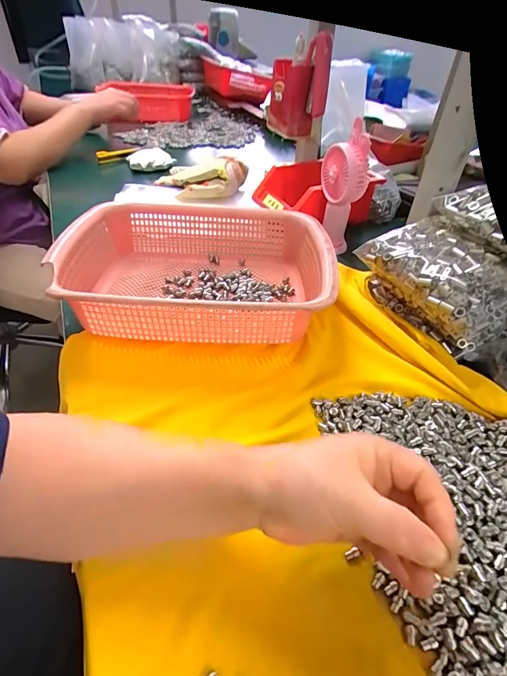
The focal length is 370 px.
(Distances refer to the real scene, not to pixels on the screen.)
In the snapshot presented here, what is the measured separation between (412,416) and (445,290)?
0.12 metres

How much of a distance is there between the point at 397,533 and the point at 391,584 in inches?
3.73

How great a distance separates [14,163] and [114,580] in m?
0.85

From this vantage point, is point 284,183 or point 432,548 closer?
point 432,548

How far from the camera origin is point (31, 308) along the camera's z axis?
2.955 feet

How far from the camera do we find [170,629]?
0.22m

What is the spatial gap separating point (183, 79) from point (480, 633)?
1787mm

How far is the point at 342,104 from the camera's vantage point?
2.324ft

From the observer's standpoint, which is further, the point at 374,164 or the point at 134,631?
the point at 374,164

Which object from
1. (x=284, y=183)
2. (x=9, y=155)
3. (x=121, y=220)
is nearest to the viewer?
(x=121, y=220)

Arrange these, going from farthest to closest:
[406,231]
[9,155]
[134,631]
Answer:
[9,155] > [406,231] > [134,631]

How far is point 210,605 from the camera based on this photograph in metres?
0.23

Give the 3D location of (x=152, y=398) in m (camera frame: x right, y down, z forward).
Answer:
(-0.092, 0.055, 0.339)

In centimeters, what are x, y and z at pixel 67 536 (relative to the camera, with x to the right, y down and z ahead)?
(-11.4, 12.2, 22.8)

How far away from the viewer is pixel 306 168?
24.97 inches

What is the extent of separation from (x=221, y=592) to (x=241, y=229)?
0.41 metres

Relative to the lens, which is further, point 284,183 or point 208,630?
point 284,183

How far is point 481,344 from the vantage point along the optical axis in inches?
15.51

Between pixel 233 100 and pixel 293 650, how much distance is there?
1.56 metres

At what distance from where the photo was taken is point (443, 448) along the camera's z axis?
309 mm

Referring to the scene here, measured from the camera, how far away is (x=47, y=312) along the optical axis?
35.72 inches

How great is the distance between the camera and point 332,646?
0.22 m

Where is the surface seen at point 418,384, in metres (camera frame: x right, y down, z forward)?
(0.167, 0.047, 0.375)
